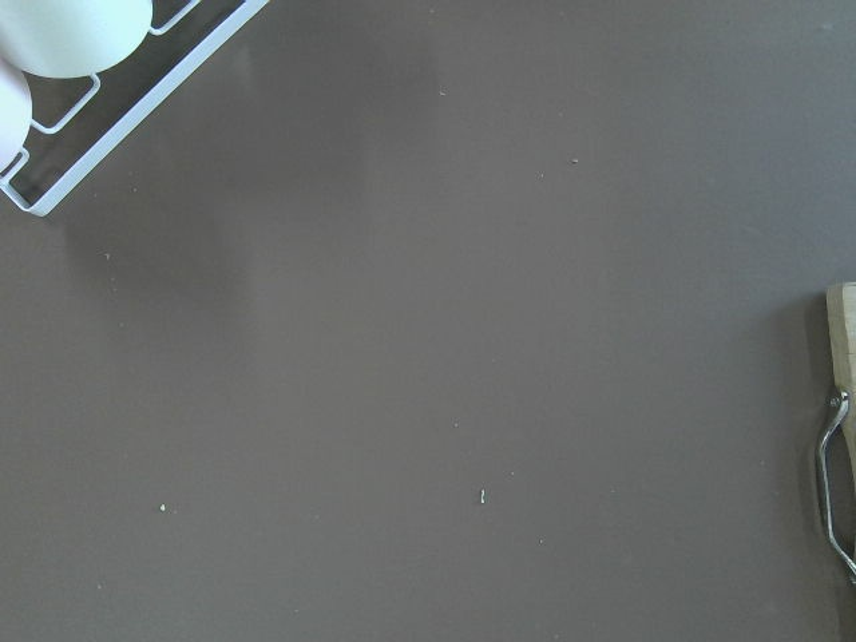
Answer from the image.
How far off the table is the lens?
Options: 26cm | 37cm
37cm

